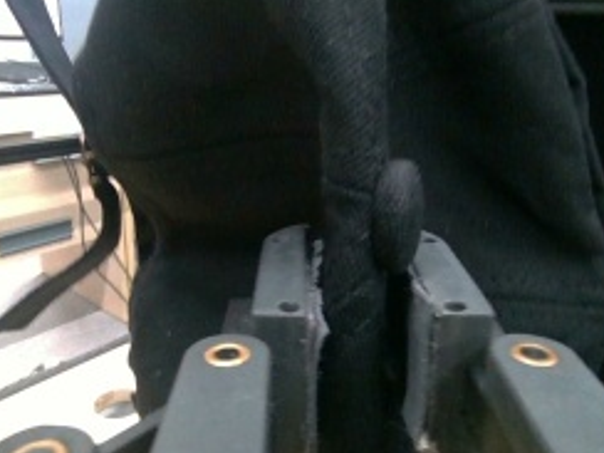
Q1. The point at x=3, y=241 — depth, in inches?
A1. 55.5 inches.

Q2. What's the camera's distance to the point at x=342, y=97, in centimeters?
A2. 9.2 centimeters.

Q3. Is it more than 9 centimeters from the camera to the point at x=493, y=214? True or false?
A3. True.

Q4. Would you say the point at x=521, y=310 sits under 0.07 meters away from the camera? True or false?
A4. False.

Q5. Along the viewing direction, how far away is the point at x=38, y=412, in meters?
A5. 0.499 meters.

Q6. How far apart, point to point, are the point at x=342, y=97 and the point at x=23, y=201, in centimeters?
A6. 152.3 centimeters.

